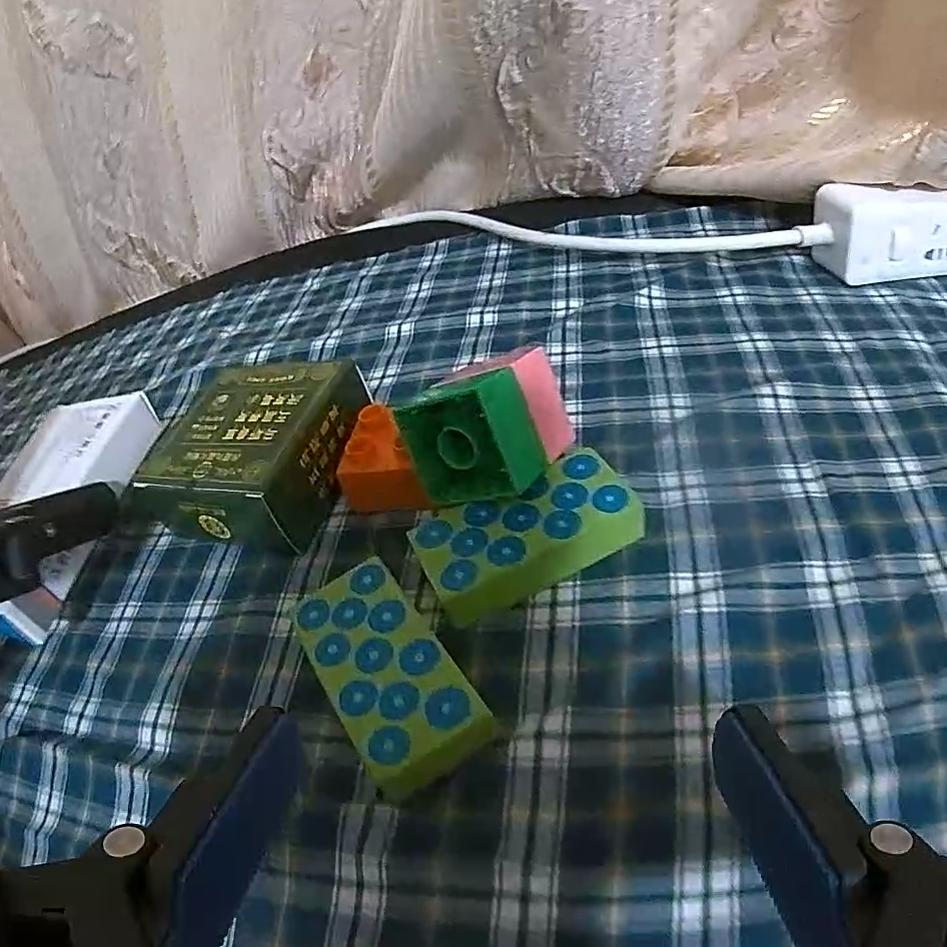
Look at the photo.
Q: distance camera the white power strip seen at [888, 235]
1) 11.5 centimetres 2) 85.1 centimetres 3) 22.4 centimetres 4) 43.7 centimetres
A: 3) 22.4 centimetres
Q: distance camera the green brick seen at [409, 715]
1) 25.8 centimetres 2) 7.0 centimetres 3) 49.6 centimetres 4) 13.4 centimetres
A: 4) 13.4 centimetres
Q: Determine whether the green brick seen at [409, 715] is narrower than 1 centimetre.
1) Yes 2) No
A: 2) No
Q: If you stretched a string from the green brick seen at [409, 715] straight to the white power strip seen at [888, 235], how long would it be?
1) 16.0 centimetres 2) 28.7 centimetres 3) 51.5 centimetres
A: 2) 28.7 centimetres
